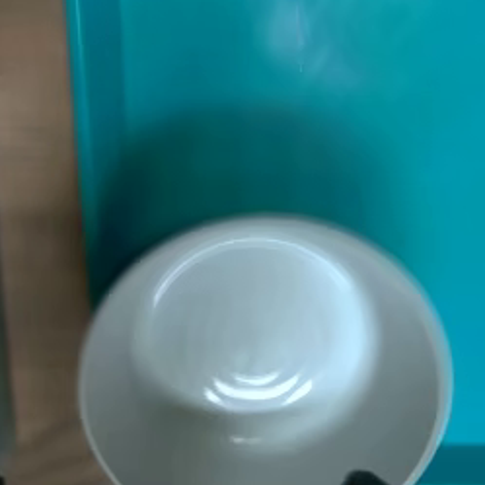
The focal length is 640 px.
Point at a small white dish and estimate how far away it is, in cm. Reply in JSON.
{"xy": [269, 367], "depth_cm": 25.0}
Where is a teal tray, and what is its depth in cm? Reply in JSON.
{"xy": [369, 74], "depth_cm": 22.2}
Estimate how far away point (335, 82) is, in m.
0.224
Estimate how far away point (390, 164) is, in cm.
23.0
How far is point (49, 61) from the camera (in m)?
0.231
